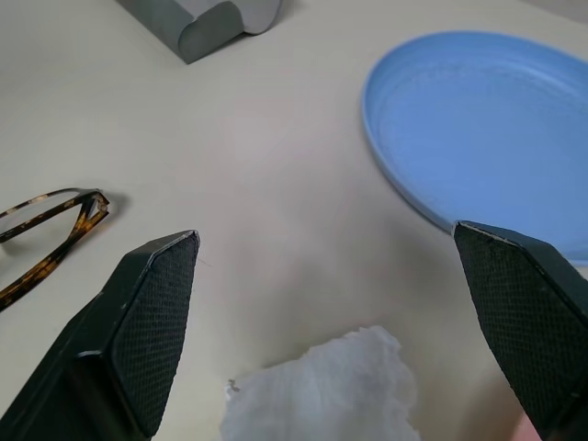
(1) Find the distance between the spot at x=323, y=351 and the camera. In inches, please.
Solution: 5.8 inches
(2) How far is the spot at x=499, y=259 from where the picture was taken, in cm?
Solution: 8.0 centimetres
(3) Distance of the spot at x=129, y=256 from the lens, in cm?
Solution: 7.5 centimetres
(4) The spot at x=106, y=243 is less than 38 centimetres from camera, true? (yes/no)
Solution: yes
